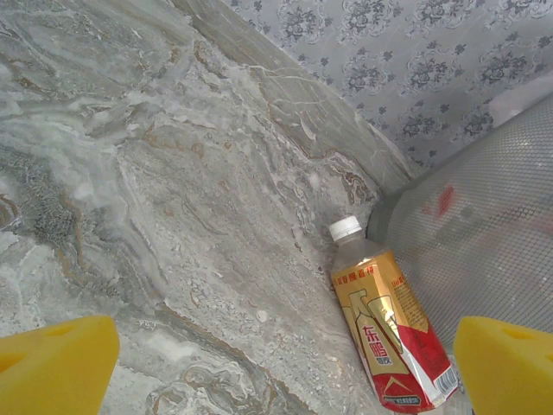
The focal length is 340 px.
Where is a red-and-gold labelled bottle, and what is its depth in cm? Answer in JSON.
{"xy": [389, 337], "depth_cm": 30.0}
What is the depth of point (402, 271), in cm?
35.1
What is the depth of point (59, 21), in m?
0.301
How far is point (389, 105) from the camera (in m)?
0.508
